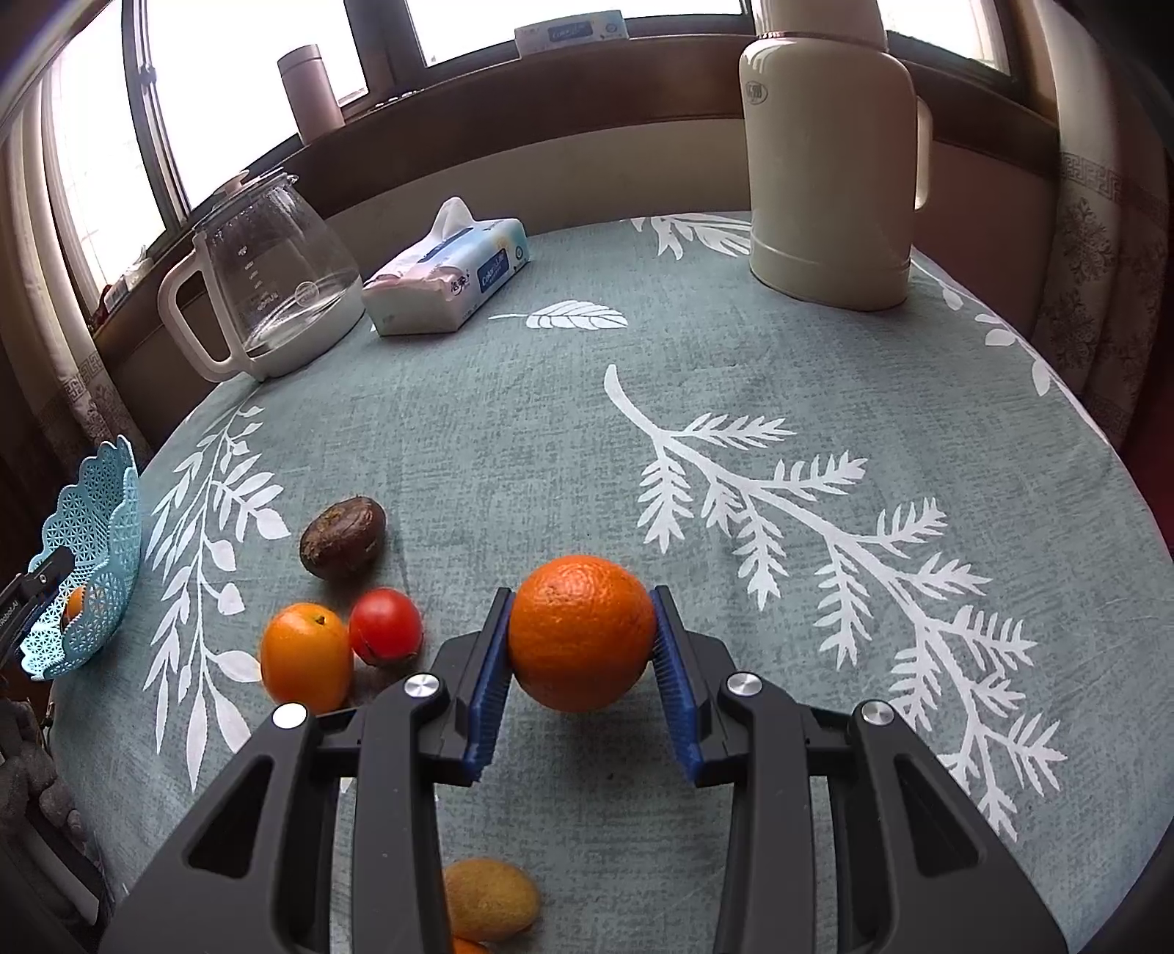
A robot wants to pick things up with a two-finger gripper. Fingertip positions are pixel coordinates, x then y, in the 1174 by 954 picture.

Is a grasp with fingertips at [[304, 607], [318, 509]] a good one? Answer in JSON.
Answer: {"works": false, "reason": "slips"}

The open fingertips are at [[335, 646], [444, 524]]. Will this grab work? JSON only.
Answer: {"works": false, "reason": "misses"}

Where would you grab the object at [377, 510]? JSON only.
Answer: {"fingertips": [[302, 598], [401, 494]]}

